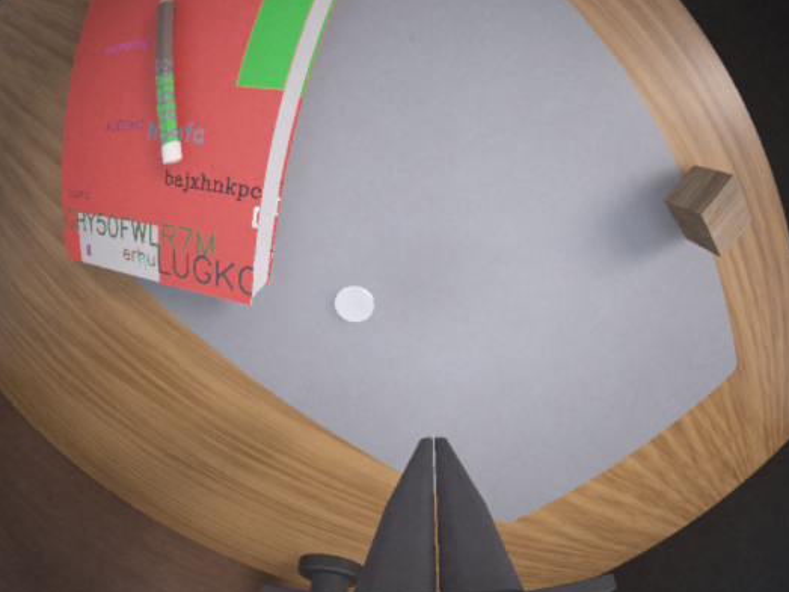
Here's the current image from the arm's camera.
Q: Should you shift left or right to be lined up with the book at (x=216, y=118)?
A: left
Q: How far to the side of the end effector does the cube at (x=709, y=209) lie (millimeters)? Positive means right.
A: +137
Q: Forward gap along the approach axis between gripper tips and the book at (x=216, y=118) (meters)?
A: 0.031
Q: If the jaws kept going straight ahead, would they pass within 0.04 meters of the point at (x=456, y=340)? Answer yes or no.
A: Yes.
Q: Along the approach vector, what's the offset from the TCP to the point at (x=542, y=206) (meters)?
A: 0.060
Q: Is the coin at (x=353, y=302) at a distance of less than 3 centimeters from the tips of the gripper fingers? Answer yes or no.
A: No.
